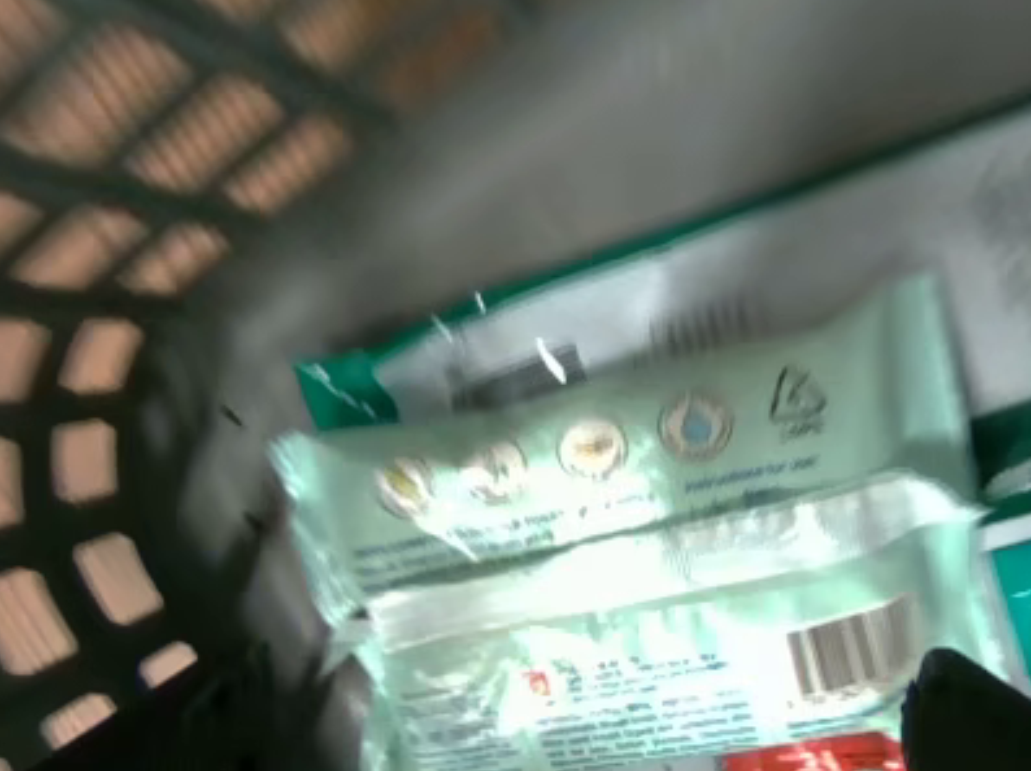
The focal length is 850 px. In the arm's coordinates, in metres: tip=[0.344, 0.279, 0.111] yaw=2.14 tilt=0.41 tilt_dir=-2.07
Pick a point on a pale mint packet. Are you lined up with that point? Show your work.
Pale mint packet: at (744, 424)
Spot straight below the gripper: (656, 557)
Offset right in the image ≈ 0.014 m
Offset up in the image ≈ 0.024 m
Image right, in the arm's axes = (cos(yaw), sin(yaw)) = (cos(2.14), sin(2.14)) = (-0.539, 0.842)
Image up, in the arm's axes = (-sin(yaw), cos(yaw)) = (-0.842, -0.539)
Move = offset right × image right + offset up × image up = 0.014 × (-0.539, 0.842) + 0.024 × (-0.842, -0.539) = (-0.028, -0.001) m
New position = tip + move = (0.344, 0.279) + (-0.028, -0.001) = (0.316, 0.278) m
Length of the move = √((-0.028)² + (-0.001)²) = 0.028 m
Lined up (within 0.02 m)? 0.028 ≥ 0.02, so no
